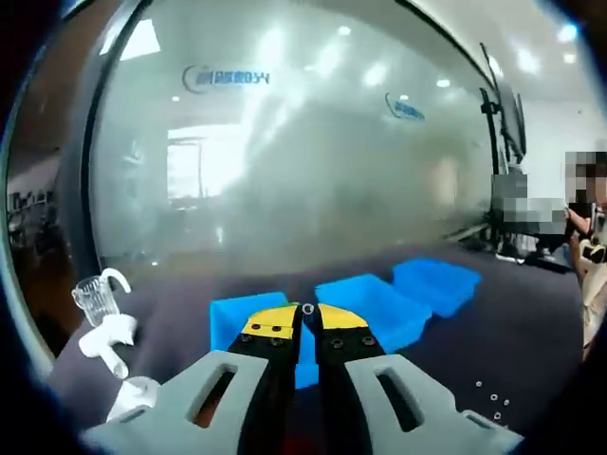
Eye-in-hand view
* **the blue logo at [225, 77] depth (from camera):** 392 millimeters
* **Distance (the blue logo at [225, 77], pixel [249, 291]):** 543 millimeters
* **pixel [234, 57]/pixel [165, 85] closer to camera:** pixel [165, 85]
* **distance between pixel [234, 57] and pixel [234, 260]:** 553 millimeters
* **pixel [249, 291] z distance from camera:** 428 millimeters
